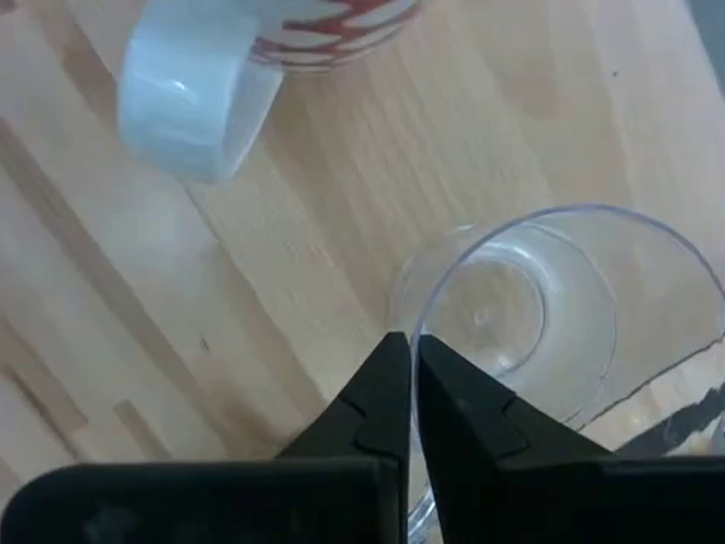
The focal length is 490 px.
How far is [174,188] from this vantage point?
31.2 centimetres

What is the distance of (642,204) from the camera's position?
19.3cm

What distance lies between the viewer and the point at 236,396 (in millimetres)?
337

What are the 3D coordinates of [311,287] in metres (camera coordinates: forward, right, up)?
(0.183, -0.019, -0.006)

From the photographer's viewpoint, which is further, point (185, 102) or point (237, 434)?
point (237, 434)

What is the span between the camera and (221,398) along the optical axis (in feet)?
1.10

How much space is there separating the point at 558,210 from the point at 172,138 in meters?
0.15

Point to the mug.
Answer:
(272, 37)

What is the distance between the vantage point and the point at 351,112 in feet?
0.58

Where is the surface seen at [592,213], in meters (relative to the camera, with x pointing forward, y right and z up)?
(0.191, 0.091, 0.023)

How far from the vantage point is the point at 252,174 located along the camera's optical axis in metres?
0.17

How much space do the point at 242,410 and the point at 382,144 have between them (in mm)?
231

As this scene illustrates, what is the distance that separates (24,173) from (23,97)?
1.74 inches

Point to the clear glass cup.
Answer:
[576,327]

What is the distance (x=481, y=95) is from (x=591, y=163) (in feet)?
0.17

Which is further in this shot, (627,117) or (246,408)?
(246,408)

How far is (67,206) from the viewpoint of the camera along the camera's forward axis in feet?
1.00

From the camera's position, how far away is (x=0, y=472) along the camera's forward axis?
325mm
